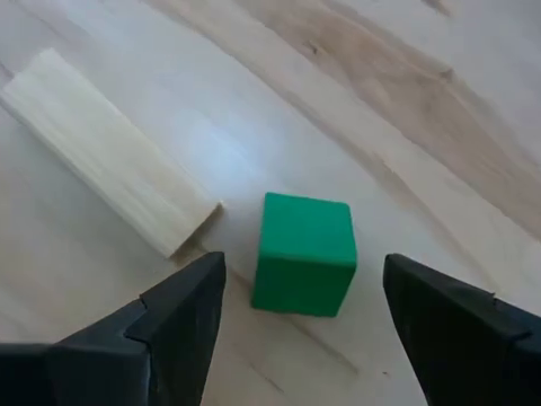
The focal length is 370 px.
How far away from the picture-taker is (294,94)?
0.138 m

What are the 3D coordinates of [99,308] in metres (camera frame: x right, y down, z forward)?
(-0.060, 0.037, 0.128)

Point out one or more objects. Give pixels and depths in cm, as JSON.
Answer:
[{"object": "green cube", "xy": [303, 254], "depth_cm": 10.9}, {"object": "long tan block", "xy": [109, 169], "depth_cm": 12.2}]

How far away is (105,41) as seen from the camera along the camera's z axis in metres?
0.136

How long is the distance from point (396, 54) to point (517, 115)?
53 millimetres

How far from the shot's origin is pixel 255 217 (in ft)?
0.436

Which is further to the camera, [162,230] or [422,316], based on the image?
[162,230]

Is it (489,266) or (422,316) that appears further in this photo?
(489,266)

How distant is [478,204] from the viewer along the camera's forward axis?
0.451ft

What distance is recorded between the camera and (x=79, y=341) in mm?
57

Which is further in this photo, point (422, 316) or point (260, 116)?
point (260, 116)

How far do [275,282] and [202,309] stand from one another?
0.038 m

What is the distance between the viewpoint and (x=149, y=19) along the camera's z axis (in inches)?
5.40

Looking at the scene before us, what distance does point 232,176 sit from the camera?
5.27 inches

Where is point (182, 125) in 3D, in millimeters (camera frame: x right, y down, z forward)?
(-32, -28, 134)

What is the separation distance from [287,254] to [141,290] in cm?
5.7

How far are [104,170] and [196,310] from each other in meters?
0.067

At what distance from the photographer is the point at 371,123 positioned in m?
0.138
